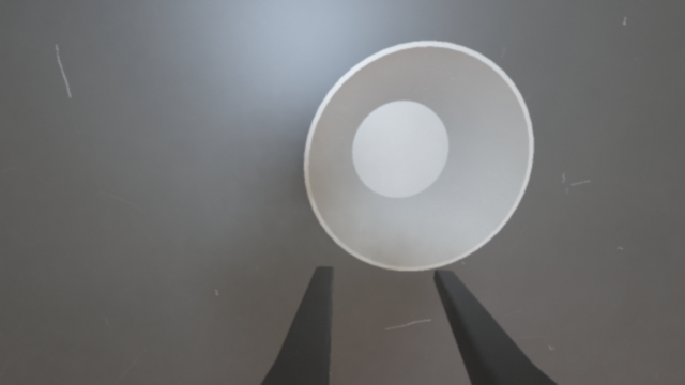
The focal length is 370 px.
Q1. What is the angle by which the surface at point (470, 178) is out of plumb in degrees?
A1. 34

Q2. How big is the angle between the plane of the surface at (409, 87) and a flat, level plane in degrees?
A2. 56

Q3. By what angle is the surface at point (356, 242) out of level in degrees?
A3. 60

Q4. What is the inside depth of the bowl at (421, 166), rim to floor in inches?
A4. 1.7

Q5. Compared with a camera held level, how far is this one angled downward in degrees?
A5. 72

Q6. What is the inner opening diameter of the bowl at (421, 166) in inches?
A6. 4.7

